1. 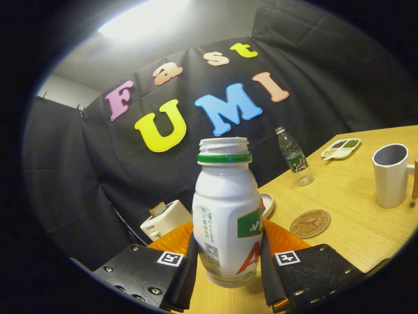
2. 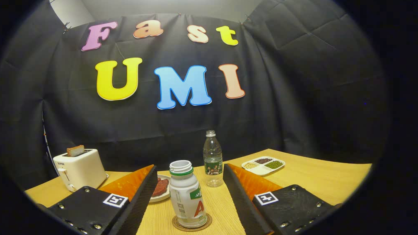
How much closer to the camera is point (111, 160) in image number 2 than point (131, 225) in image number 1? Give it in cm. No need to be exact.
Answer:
15 cm.
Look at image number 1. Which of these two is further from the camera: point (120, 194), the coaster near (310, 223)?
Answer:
Point (120, 194).
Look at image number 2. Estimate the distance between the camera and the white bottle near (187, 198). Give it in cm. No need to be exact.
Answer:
19 cm.
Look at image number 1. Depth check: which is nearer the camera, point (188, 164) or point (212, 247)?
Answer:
Point (212, 247).
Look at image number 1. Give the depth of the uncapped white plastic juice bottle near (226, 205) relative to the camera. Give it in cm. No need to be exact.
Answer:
8 cm.
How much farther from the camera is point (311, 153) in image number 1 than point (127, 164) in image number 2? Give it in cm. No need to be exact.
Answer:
15 cm.
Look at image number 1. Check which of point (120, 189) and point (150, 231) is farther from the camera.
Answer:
Point (120, 189).
